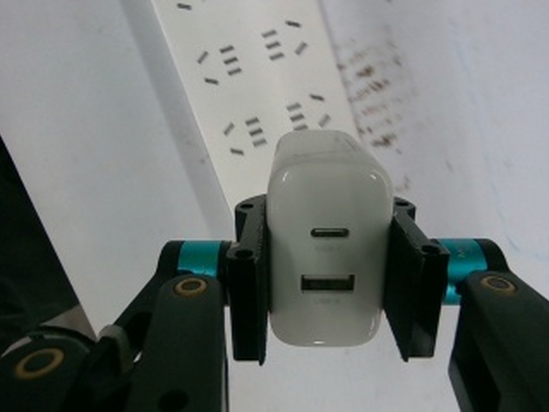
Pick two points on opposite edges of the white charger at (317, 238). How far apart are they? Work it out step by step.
Actual span ≈ 2.8 cm
Endpoints: (271, 238), (386, 238)
Span in the image = 386 - 271 = 115 px
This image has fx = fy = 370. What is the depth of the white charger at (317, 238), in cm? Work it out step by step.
Distance = focal length * actual span / span in the image = 370 * 2.8 / 115 = 9.0 cm
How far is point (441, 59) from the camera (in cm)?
23.4
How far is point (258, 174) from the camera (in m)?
0.219
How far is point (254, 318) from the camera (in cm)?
8.1
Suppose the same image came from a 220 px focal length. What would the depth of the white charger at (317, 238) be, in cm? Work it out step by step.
Distance = focal length * actual span / span in the image = 220 * 2.8 / 115 = 5.4 cm
